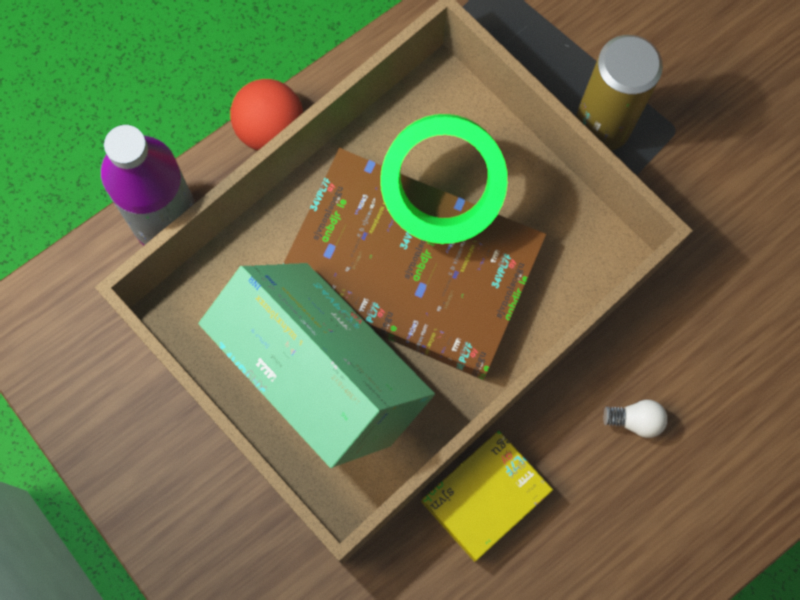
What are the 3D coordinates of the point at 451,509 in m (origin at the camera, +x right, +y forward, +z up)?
(0.043, 0.981, -0.174)

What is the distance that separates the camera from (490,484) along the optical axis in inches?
38.86

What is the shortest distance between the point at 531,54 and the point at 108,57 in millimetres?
962

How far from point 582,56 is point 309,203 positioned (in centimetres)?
29.5

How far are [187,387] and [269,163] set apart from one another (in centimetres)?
20.9

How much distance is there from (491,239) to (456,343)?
9.9 cm

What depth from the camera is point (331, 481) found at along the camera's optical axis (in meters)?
1.01

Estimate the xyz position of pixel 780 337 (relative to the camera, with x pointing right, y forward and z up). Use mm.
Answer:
(338, 1052, -33)

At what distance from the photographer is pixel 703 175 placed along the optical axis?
42.92 inches

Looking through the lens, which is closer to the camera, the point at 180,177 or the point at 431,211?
the point at 180,177

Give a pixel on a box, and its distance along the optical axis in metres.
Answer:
(486, 495), 0.985 metres

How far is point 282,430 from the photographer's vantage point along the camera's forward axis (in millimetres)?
1019

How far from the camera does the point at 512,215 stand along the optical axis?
1073 millimetres

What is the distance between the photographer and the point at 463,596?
0.99 m

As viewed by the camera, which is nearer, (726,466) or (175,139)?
(726,466)

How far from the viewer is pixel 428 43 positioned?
108.5cm

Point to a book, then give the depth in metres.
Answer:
[412, 272], 1.026 metres

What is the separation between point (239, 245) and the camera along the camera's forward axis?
3.482 ft
